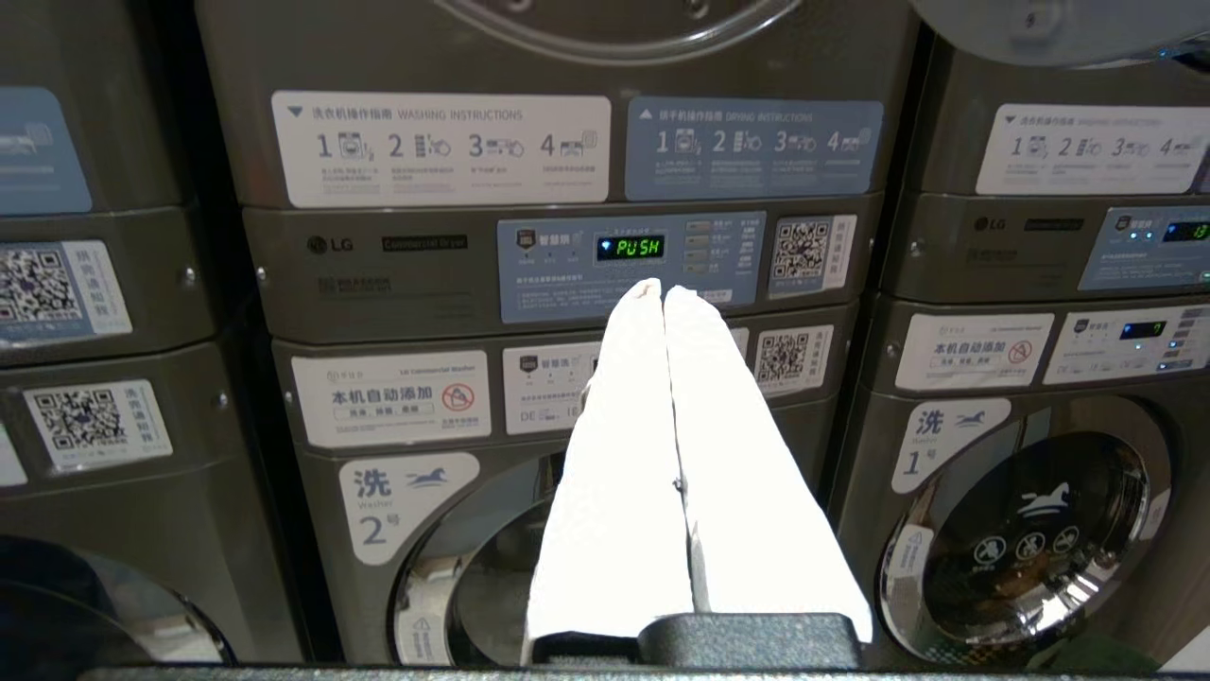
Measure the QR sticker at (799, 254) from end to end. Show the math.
Physical size ≈ 6.5 cm
Opposite edges: (797, 278), (804, 221)
Size in pixels = sqrt((804 - 797)^2 + (278 - 221)^2) = 57 px
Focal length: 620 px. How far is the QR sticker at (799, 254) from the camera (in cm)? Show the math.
Distance = focal length * physical size / size in pixels = 620 * 6.5 / 57 = 70.7 cm
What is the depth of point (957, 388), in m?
0.81
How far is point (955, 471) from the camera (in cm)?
87.4
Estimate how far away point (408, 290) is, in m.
0.60
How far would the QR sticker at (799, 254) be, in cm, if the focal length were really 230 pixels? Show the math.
Distance = focal length * physical size / size in pixels = 230 * 6.5 / 57 = 26.2 cm
